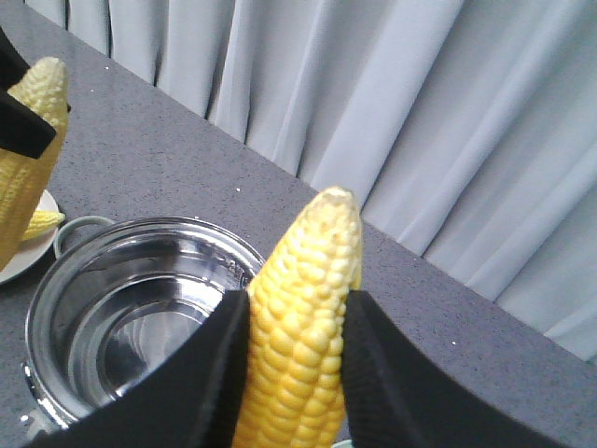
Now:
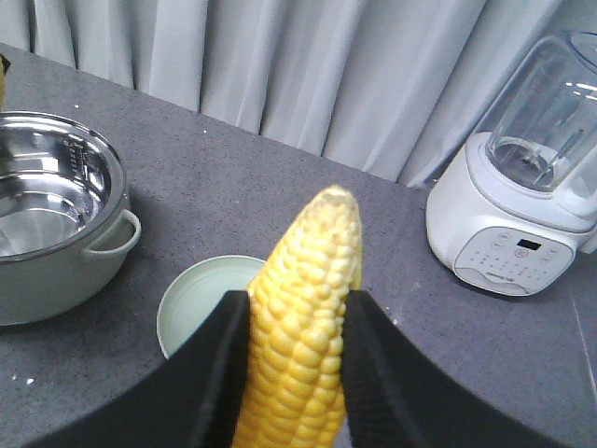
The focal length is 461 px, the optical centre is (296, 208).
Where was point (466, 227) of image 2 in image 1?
out of view
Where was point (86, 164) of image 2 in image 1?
hidden
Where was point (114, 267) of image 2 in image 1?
hidden
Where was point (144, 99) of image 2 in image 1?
[305, 191]
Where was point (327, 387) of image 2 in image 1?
moved
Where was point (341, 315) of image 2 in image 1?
moved
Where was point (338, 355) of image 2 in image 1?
moved
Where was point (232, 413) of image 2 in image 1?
on the gripper
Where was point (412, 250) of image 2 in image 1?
out of view
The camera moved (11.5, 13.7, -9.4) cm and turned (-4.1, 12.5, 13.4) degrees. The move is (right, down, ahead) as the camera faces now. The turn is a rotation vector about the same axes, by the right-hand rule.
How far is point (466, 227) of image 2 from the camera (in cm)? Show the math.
Same point in image 1: out of view, so can't triangulate
Depth by eye ≈ 66.4 cm
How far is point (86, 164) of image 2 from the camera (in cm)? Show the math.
Same point in image 1: hidden, so can't triangulate
Depth by eye ≈ 59.7 cm
